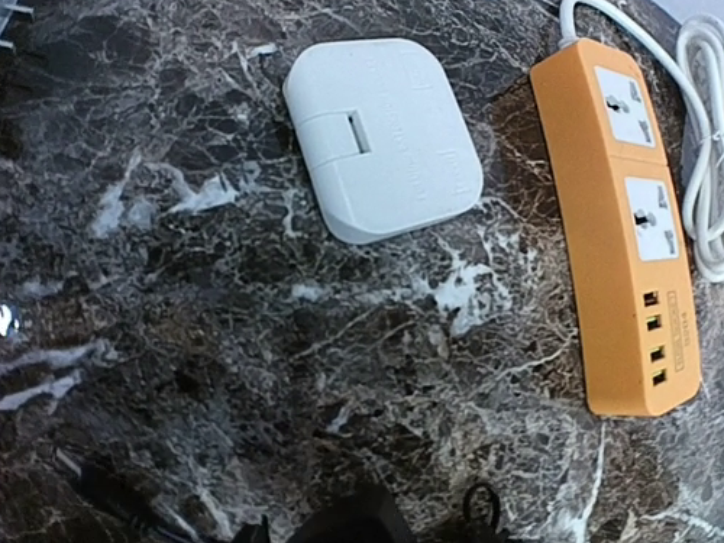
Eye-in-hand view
Of point x=507, y=359 and point x=422, y=173, the one in front from the camera's view is point x=422, y=173.
Looking at point x=52, y=329 and point x=572, y=54, the one further back is point x=572, y=54.
Point x=561, y=471 is at a depth of 18.0 centimetres.
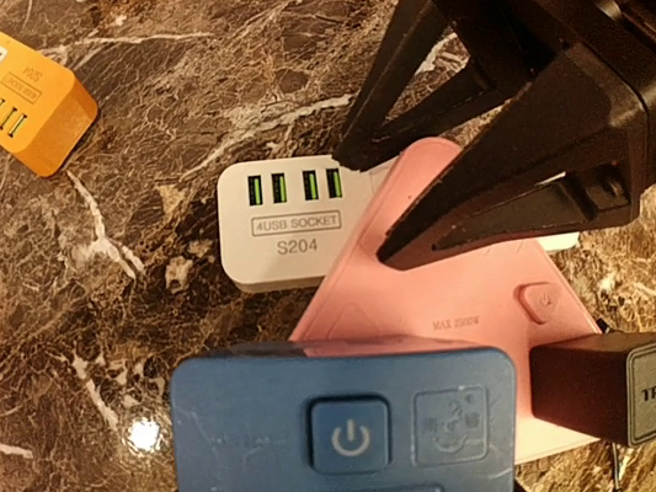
Of point x=552, y=293 and point x=579, y=401, the one in front from the camera's view is point x=579, y=401.
Looking at point x=206, y=170 and point x=266, y=169, the one further back is point x=206, y=170.
Point x=153, y=356 is at a depth of 17.3 centimetres.
